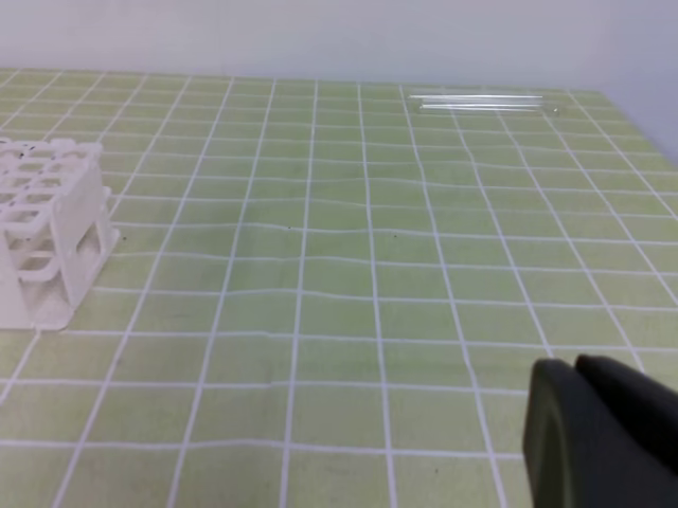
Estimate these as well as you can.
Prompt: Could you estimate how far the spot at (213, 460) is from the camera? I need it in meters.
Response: The camera is 0.29 meters from the spot at (213, 460).

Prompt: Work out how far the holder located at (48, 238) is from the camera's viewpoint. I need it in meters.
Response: 0.34 meters or so.

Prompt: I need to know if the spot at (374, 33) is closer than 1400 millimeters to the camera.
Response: yes

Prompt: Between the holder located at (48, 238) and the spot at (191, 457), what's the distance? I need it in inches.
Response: ~6 inches

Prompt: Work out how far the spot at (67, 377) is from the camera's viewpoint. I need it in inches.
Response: Roughly 13 inches from the viewpoint.

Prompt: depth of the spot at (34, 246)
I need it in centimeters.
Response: I'd estimate 33 centimeters.

